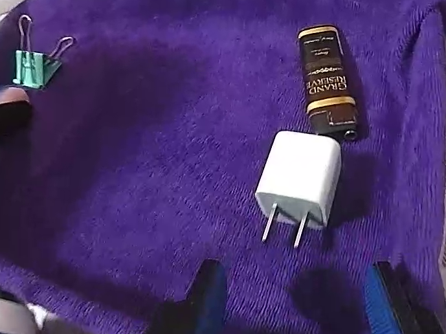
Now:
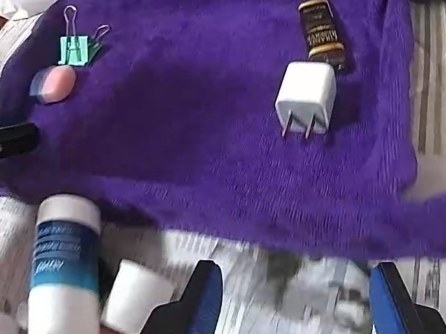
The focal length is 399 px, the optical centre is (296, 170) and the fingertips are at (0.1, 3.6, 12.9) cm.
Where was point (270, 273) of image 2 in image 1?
out of view
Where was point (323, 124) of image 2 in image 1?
[320, 222]
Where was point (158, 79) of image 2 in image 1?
[118, 118]
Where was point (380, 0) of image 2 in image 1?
[408, 39]
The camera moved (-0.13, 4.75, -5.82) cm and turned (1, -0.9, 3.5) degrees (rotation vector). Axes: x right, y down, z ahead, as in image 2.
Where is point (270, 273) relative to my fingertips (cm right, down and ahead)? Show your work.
Same point in image 1: out of view, so can't triangulate
Depth by eye ~ 18.8 cm
Right of the camera ~ -1.3 cm
Down from the camera ~ 5.0 cm
From the fingertips = (right, down, depth) - fingertips = (-1.3, 5.0, 18.8) - (0.1, 3.6, 12.9) = (-1.4, 1.4, 5.9) cm
Would the fingertips close on that exact spot? no
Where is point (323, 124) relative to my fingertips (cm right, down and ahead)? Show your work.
Same point in image 1: (320, 222)
Lens distortion: small
Without the rotation = (320, 222) rotated by (-1, 0.9, -3.5) degrees = (330, 227)
Parallax in y = 227 - 124 = 103 px
Pixels from centre = 227 - 170 = 57 px
Depth = (focal length * move down - pixels from centre * move ahead) / parallax = (399 * 4.75 - 57 * (-5.82)) / 103 = (1895.25 - (-331.74)) / 103 = 2226.99 / 103 = 21.6 cm
Right of the camera = (x - centre x) * depth / focal length = (323 - 296) * 21.6 / 399 = 1.5 cm
Down from the camera = (y - centre y) * depth / focal length = (124 - 170) * 21.6 / 399 = -2.5 cm
From the fingertips = (right, down, depth) - fingertips = (1.5, -2.5, 21.6) - (0.1, 3.6, 12.9) = (1.4, -6.1, 8.7) cm
Would the fingertips close on that exact spot? no
